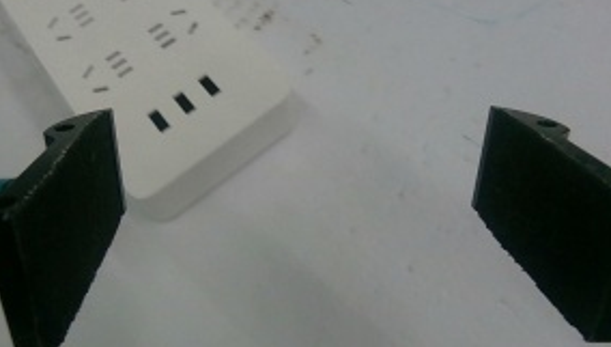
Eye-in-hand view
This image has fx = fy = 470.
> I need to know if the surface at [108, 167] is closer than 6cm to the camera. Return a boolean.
False
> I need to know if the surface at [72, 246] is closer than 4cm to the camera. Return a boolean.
False
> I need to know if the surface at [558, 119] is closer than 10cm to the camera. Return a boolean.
False
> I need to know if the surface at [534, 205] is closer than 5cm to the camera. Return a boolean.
False
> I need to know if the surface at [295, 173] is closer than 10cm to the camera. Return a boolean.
False
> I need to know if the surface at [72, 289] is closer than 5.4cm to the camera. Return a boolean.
False
